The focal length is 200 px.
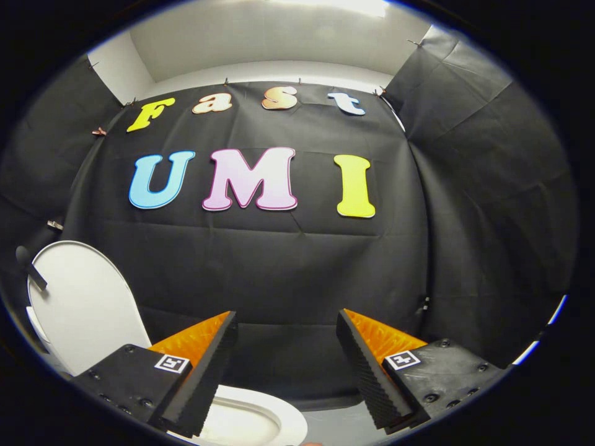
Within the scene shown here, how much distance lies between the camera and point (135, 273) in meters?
0.576

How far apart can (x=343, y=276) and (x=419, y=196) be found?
0.523m

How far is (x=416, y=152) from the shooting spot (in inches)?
31.70

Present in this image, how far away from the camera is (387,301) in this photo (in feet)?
2.088

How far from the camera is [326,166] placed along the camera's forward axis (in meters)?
0.809

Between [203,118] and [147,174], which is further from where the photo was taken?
[203,118]

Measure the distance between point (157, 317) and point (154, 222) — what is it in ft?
1.392

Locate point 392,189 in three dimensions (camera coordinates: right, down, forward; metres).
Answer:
(0.407, -0.165, 0.793)

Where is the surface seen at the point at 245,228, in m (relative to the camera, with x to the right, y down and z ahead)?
(-0.181, 0.020, 0.686)

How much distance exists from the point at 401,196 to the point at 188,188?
0.877 meters

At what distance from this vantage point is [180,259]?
0.622 m

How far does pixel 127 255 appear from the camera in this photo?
59.5cm

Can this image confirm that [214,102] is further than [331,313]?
Yes

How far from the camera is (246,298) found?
1.971 feet

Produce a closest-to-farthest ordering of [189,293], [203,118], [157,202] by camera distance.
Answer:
[189,293]
[157,202]
[203,118]

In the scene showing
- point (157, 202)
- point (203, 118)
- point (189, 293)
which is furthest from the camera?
point (203, 118)

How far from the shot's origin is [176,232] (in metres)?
0.655

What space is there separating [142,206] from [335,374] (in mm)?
1075

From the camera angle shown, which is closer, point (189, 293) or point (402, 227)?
point (189, 293)

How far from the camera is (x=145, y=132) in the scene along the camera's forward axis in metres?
0.811

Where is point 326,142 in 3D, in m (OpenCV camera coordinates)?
(0.136, -0.427, 0.862)

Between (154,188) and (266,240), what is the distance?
56.9 centimetres

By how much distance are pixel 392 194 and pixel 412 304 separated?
0.520m
